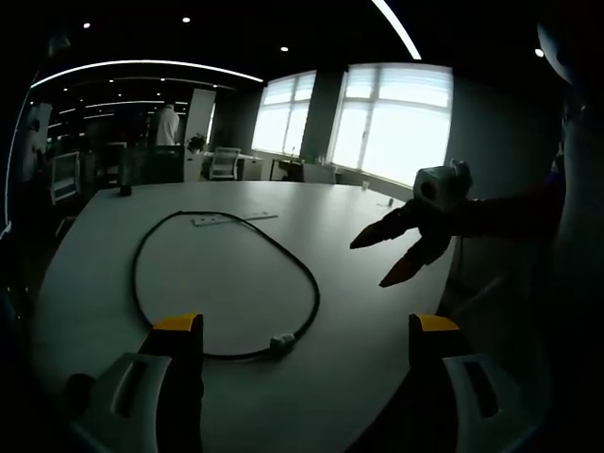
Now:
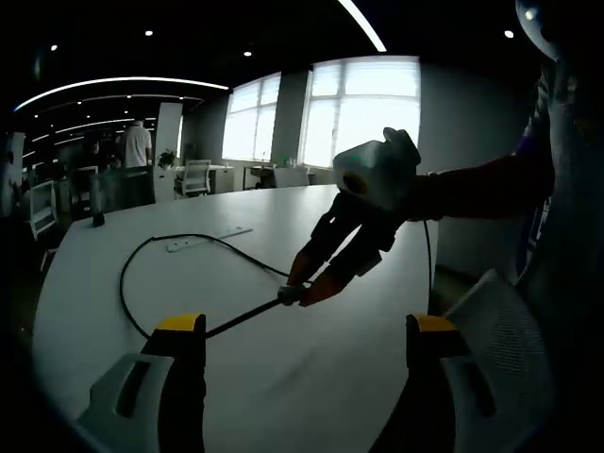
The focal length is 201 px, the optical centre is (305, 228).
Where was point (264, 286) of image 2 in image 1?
[283, 269]
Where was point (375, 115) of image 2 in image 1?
[406, 122]
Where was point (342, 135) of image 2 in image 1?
[372, 138]
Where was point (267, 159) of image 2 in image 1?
[296, 155]
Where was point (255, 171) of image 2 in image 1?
[283, 164]
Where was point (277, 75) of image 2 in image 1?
[313, 72]
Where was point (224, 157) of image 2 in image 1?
[253, 147]
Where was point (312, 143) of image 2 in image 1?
[342, 144]
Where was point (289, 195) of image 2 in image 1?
[315, 191]
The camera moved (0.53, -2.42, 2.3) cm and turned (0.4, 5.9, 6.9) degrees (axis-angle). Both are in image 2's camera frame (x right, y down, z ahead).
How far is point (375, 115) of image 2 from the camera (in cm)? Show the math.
In image 1: (406, 122)
Lens distortion: too large to triangulate
Depth by eye ≈ 224.6 cm
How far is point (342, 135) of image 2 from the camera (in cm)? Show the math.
In image 1: (372, 138)
Lens distortion: too large to triangulate
Depth by eye ≈ 263.5 cm
